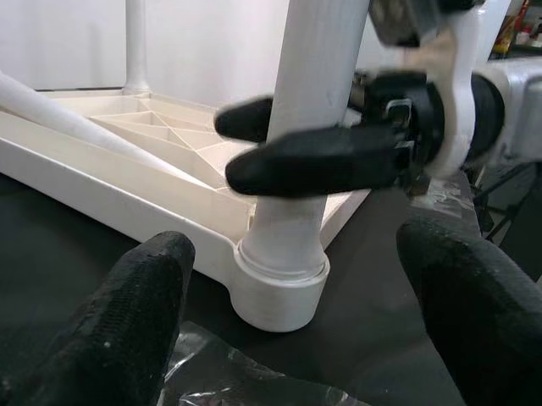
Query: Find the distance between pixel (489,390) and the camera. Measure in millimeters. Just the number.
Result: 63
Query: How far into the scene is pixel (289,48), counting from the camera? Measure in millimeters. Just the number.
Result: 150
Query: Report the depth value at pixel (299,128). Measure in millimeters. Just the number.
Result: 155
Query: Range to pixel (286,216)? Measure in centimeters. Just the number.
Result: 17.1
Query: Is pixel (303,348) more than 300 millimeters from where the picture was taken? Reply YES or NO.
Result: NO
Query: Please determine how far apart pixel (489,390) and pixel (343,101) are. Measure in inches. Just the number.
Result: 4.8
